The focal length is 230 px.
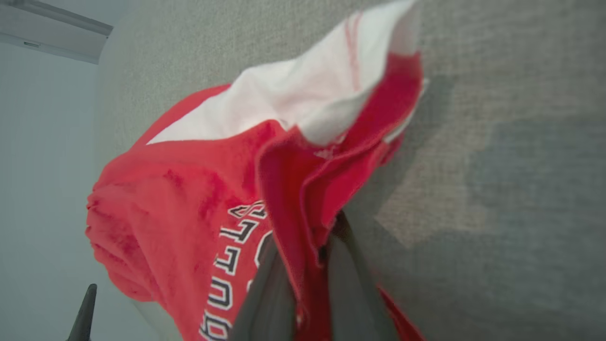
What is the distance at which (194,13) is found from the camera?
166 millimetres

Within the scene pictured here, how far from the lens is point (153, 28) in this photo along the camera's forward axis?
0.714ft

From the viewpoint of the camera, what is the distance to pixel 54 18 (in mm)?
612

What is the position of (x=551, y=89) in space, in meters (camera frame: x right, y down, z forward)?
(0.062, -0.020, 0.054)

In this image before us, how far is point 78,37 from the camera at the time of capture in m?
0.661

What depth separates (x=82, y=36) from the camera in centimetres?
66.9

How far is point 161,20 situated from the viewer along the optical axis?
20.5cm

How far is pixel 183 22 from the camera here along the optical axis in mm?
176

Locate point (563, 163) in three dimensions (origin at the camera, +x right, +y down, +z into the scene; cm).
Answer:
(6.3, -0.2, 5.3)

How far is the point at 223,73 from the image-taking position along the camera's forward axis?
0.141 m

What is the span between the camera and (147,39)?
8.90 inches

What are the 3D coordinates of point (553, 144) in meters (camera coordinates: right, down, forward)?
(0.062, -0.006, 0.055)

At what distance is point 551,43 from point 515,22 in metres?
0.010
